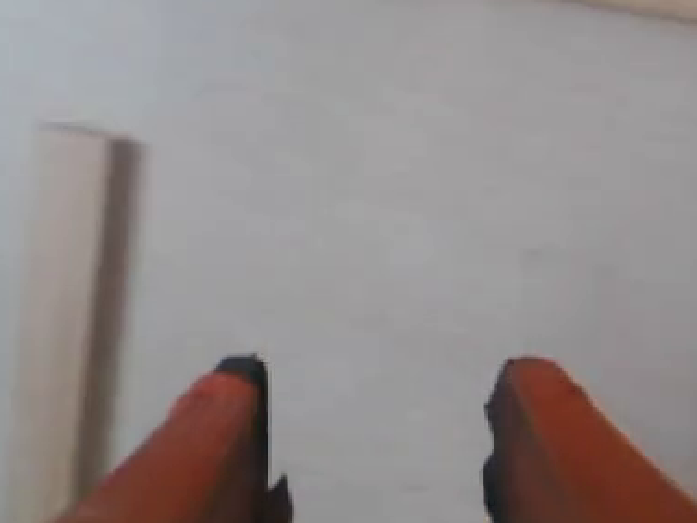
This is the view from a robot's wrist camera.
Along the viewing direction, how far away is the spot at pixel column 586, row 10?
It's about 17.5 centimeters away.
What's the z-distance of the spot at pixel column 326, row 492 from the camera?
Around 20.7 centimeters.
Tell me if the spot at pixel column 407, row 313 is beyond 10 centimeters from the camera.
Yes
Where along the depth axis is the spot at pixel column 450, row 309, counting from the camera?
19.3 centimeters from the camera.
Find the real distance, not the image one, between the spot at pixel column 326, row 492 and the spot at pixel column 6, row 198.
Around 9.7 centimeters.
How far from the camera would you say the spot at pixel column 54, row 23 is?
Around 20.0 centimeters.
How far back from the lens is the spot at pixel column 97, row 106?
Estimated at 20.1 centimeters.
